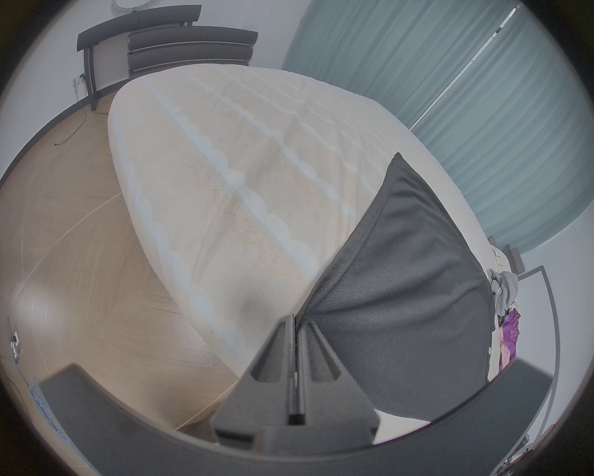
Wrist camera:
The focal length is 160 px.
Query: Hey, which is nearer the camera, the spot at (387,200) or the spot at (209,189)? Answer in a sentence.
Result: In the depth comparison of the spot at (387,200) and the spot at (209,189), the closer one is the spot at (209,189).
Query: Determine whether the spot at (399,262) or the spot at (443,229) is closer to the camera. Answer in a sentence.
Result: Of the spot at (399,262) and the spot at (443,229), the one in front from the camera's view is the spot at (399,262).
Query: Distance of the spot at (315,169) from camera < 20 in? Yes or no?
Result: yes
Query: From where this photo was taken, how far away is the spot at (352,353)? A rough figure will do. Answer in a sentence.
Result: The spot at (352,353) has a depth from the camera of 4 in.
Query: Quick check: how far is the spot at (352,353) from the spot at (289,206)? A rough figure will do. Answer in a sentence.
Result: The spot at (352,353) and the spot at (289,206) sit about 5 in from each other.
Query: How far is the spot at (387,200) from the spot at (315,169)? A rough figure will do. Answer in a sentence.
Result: The real-world distance between the spot at (387,200) and the spot at (315,169) is approximately 4 in.
